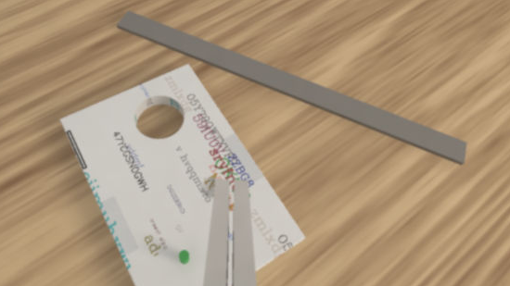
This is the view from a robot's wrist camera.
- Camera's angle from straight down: 26°
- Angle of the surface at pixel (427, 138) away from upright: 90°
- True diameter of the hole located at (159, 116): 3 centimeters
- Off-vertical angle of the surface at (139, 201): 90°
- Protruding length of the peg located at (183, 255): 1 centimeter
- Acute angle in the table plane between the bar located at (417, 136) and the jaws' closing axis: 22°
